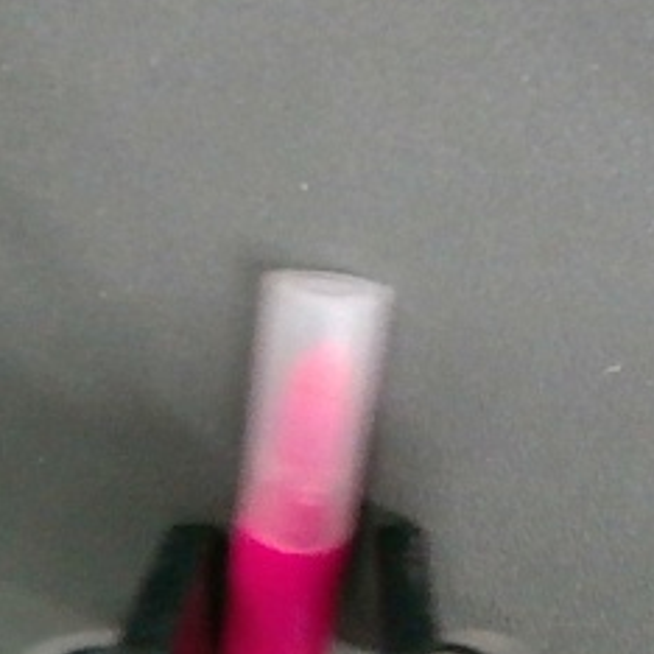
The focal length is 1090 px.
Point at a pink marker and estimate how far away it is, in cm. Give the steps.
Position in the image: (286, 649)
Edge pixels: (229, 573), (340, 590)
Size in pixels = √((340 - 229)² + (590 - 573)²) = 112 px
Real size ≈ 1.5 cm
Depth = focal length · real size / size in pixels = 1090 · 1.5 / 112 = 14.6 cm
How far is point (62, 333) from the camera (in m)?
0.152
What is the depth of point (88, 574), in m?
0.158
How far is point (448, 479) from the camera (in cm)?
15.5
